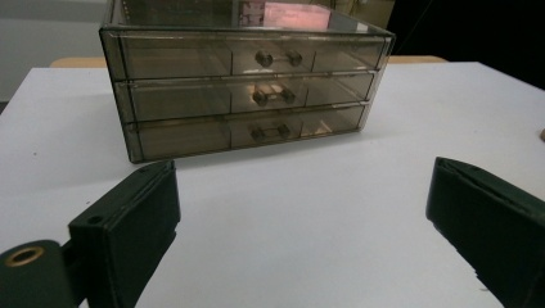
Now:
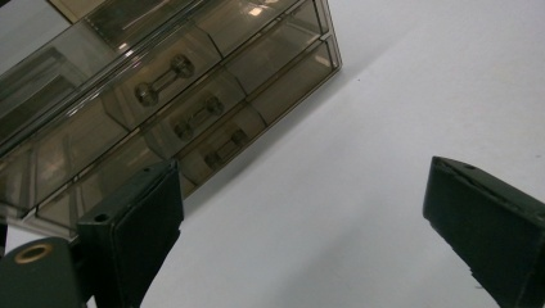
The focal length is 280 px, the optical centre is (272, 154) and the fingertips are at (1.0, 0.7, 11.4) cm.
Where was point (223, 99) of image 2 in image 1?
[293, 96]
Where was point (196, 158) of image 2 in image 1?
[243, 129]
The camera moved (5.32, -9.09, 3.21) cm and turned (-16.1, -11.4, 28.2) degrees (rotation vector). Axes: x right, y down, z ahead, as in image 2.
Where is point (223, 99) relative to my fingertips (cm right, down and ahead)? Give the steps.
Match in image 1: (293, 96)
Lens distortion: small
Without the rotation = (293, 96) rotated by (16.1, 11.4, -28.2) degrees = (299, -12)
Shift in y = -12 - 99 = -111 px
Pixels from centre = -12 - 154 = -166 px
Depth = (focal length × move down - pixels from centre × move ahead) / shift = (280 × (-9.09) - (-166) × 3.21) / (-111) = (-2545.2 - (-532.86)) / (-111) = -2012.34 / (-111) = 18.1 cm
Right of the camera = (x - centre x) × depth / focal length = (223 - 272) × 18.1 / 280 = -3.2 cm
Down from the camera = (y - centre y) × depth / focal length = (99 - 154) × 18.1 / 280 = -3.6 cm
From the fingertips = (right, down, depth) - fingertips = (-3.2, -3.6, 18.1) - (1.0, 0.7, 11.4) = (-4.2, -4.3, 6.7) cm
Is that point where the fingertips would close? no
